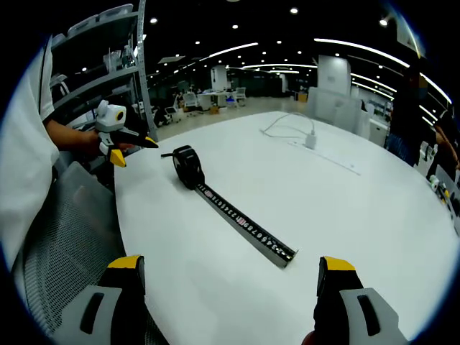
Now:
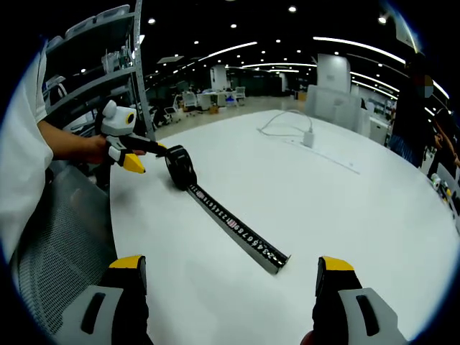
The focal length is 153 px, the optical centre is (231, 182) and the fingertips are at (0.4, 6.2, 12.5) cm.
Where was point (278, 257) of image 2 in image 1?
[286, 252]
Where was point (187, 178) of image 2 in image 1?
[195, 178]
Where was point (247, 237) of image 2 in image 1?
[256, 234]
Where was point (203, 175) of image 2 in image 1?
[209, 174]
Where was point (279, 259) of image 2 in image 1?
[288, 253]
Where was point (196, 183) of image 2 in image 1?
[204, 183]
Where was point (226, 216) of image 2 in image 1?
[236, 214]
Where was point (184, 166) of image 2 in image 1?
[193, 166]
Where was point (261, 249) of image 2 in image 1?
[270, 245]
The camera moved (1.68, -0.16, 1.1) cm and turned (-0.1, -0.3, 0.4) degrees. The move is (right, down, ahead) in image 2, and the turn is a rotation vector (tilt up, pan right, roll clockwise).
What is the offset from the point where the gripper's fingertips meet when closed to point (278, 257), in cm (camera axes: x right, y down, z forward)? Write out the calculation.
Match in image 1: (286, 252)
Lens distortion: too large to triangulate
Estimated depth ≈ 17.4 cm
Right of the camera ≈ 6.0 cm
Down from the camera ≈ 9.7 cm
Offset = (right, down, depth) - fingertips = (6.0, 9.7, 17.4) - (0.4, 6.2, 12.5) = (5.6, 3.5, 4.9) cm
Would the fingertips close on that exact spot? no
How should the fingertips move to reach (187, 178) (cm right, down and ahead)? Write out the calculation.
Match in image 1: (195, 178)
Lens distortion: small
Without the rotation = (195, 178) rotated by (0.1, 0.3, -0.4) degrees = (196, 178)
Shift in x = 196 - 187 = 9 px, too small to triangulate
Estimated depth ≈ 30.9 cm
Right of the camera ≈ -9.1 cm
Down from the camera ≈ -0.9 cm
Offset = (right, down, depth) - fingertips = (-9.1, -0.9, 30.9) - (0.4, 6.2, 12.5) = (-9.5, -7.1, 18.4) cm
Would the fingertips close on that exact spot? no
